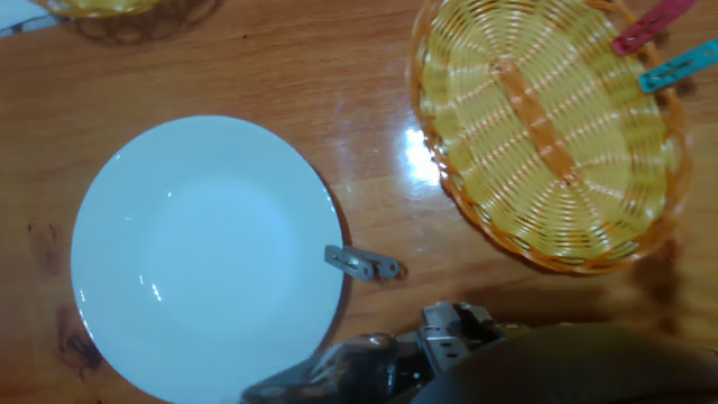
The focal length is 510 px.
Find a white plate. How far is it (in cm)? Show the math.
Position in the image: (208, 286)
Endpoints: (89, 331), (322, 184)
Size in pixels = √((322 − 89)² + (331 − 184)²) = 275 px
True size ≈ 20.5 cm
Distance from the camera = focal length × true size ÷ size in pixels = 510 × 20.5 ÷ 275 = 38.0 cm
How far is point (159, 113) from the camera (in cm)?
40.4
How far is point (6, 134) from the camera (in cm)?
42.5
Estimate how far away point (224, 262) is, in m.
0.389
